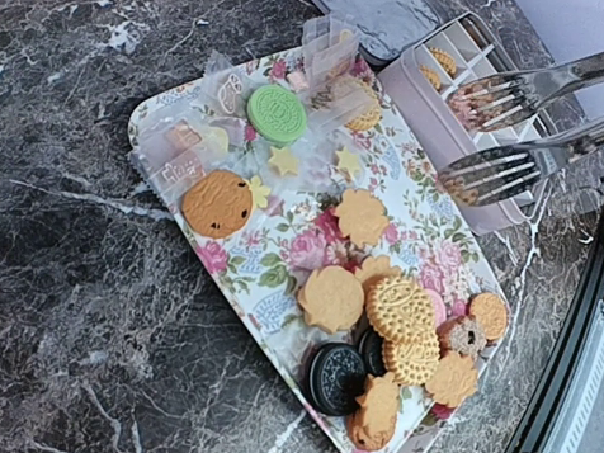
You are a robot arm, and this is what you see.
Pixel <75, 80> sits 9.4 in from the camera.
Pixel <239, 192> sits 10.2 in from the camera.
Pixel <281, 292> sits 10.5 in from the camera.
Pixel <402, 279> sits 11.6 in from the camera.
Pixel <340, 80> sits 13.0 in from the camera.
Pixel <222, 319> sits 9.7 in from the camera.
